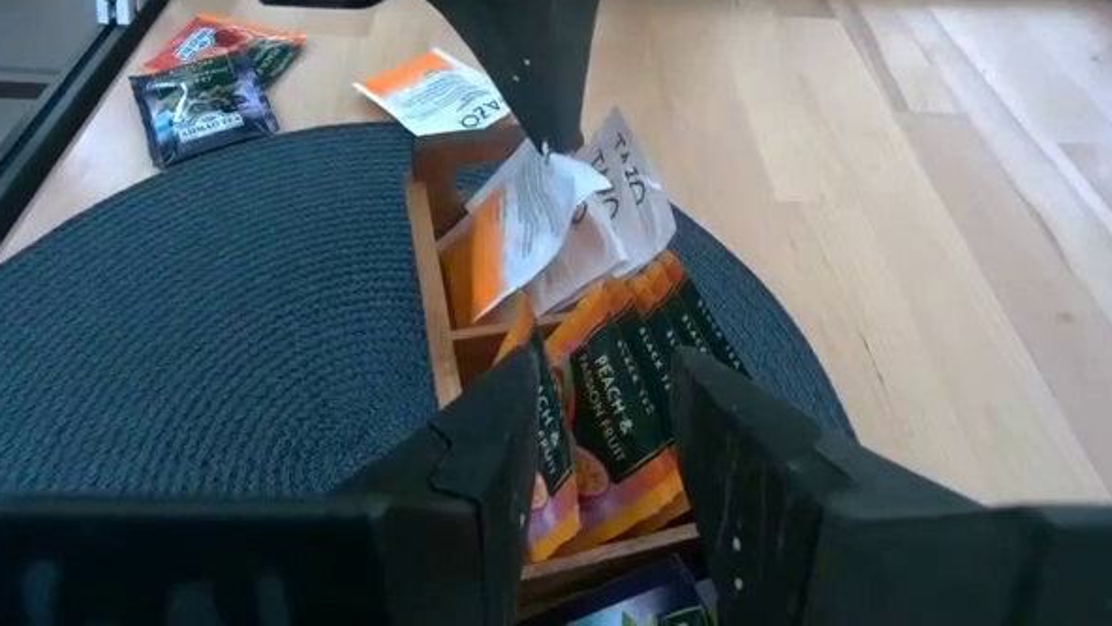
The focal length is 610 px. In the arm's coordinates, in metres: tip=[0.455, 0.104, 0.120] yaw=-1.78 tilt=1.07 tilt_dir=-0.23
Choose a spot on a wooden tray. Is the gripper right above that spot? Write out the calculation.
Wooden tray: at (560, 578)
Where the gripper would land: (577, 532)
Offset right in the image ≈ -0.004 m
Offset up in the image ≈ -0.010 m
Image right, in the arm's axes = (cos(yaw), sin(yaw)) = (cos(-1.78), sin(-1.78)) = (-0.208, -0.978)
Image up, in the arm's axes = (-sin(yaw), cos(yaw)) = (0.978, -0.208)
Move = offset right × image right + offset up × image up = -0.004 × (-0.208, -0.978) + (-0.010) × (0.978, -0.208) = (-0.009, 0.006) m
New position = tip + move = (0.455, 0.104) + (-0.009, 0.006) = (0.446, 0.110) m
Distance to move = √((-0.009)² + 0.006²) = 0.011 m
Lined up (within 0.02 m)? 0.011 < 0.02, so yes
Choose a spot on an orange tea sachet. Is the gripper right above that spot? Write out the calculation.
Orange tea sachet: at (553, 502)
Where the gripper would land: (577, 532)
Offset right in the image ≈ -0.007 m
Offset up in the image ≈ 0.007 m
Image right, in the arm's axes = (cos(yaw), sin(yaw)) = (cos(-1.78), sin(-1.78)) = (-0.208, -0.978)
Image up, in the arm's axes = (-sin(yaw), cos(yaw)) = (0.978, -0.208)
Move = offset right × image right + offset up × image up = -0.007 × (-0.208, -0.978) + 0.007 × (0.978, -0.208) = (0.008, 0.005) m
New position = tip + move = (0.455, 0.104) + (0.008, 0.005) = (0.463, 0.109) m
Distance to move = √(0.008² + 0.005²) = 0.009 m
Lined up (within 0.02 m)? 0.009 < 0.02, so yes
